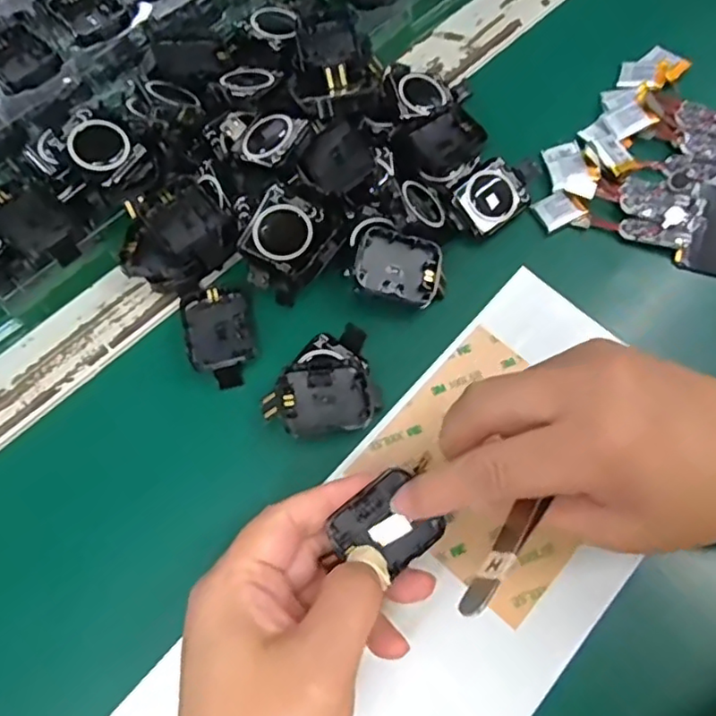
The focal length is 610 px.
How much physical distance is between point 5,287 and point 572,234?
292 mm

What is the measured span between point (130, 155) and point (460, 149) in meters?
0.17

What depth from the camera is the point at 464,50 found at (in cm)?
37.5

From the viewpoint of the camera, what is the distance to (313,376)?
0.938ft

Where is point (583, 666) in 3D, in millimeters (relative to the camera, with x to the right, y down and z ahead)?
(109, 149, 296)

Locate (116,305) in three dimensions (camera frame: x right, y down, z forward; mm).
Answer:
(-123, -27, 314)

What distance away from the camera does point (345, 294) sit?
31.1cm

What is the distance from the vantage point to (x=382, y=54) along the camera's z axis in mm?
390

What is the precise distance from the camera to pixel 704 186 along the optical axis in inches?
12.98

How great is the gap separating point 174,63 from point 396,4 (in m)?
0.14

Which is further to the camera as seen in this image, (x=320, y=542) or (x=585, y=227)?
(x=585, y=227)

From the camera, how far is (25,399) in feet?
0.97

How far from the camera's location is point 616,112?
1.127ft

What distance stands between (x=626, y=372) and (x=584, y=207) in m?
0.16

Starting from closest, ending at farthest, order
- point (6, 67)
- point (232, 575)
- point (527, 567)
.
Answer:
1. point (232, 575)
2. point (527, 567)
3. point (6, 67)

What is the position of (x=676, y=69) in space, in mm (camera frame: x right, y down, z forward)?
(186, -169, 359)

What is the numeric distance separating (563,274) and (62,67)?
0.29 meters

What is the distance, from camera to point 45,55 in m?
0.34

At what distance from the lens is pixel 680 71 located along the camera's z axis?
0.36 meters

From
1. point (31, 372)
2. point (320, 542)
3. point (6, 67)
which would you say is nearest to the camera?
point (320, 542)

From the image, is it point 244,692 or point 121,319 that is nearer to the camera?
point 244,692

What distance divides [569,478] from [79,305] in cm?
25.1
